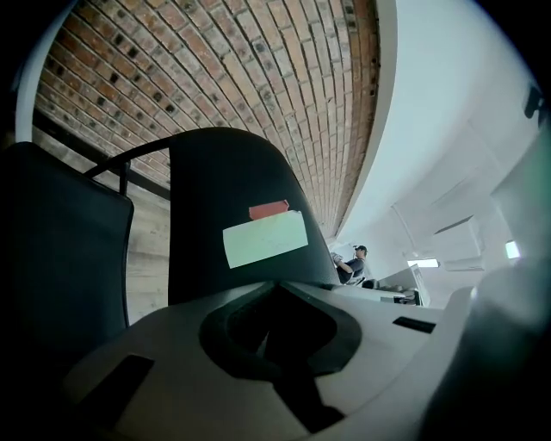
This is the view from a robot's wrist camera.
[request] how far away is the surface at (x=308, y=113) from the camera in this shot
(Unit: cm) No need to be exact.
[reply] 53 centimetres
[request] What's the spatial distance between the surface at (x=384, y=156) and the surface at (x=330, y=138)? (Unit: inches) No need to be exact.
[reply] 19 inches
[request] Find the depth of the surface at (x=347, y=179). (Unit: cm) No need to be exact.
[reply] 117 centimetres
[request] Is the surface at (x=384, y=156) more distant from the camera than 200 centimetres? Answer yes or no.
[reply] no
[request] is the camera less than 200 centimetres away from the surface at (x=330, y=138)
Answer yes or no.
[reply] yes
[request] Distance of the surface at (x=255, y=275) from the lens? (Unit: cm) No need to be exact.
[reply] 11 centimetres
